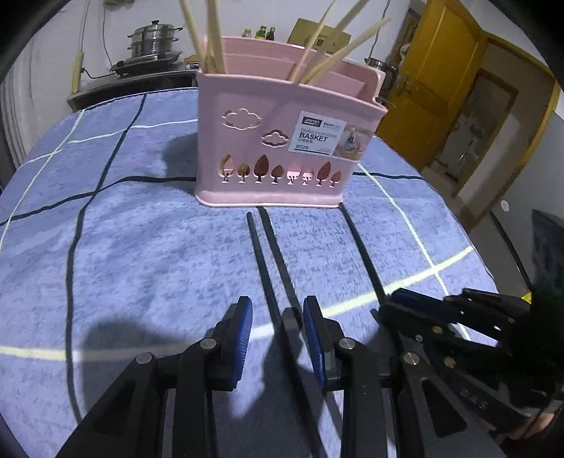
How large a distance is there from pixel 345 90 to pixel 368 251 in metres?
0.152

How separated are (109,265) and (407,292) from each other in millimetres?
223

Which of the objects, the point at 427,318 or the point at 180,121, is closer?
the point at 427,318

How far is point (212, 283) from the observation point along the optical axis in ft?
0.444

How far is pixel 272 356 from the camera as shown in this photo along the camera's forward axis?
0.117 metres

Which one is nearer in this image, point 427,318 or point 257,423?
point 257,423

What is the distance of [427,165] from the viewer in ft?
8.508

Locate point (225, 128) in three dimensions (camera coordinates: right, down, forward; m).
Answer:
(-0.037, -0.080, 0.128)

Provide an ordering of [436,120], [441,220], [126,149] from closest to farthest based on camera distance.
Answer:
1. [126,149]
2. [441,220]
3. [436,120]

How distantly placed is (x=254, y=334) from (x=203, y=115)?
0.477 feet

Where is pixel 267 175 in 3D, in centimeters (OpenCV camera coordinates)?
(-1.0, -5.8, 17.1)

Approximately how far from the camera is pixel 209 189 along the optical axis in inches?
6.73

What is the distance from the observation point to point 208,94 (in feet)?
0.347

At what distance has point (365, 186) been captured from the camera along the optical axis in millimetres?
250

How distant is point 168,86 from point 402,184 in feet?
3.641

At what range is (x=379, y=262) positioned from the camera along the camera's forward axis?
0.179m

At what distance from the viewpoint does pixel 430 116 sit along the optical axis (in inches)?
45.49

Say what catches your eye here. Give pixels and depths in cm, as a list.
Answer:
- blue checked tablecloth [140,246]: 13.5 cm
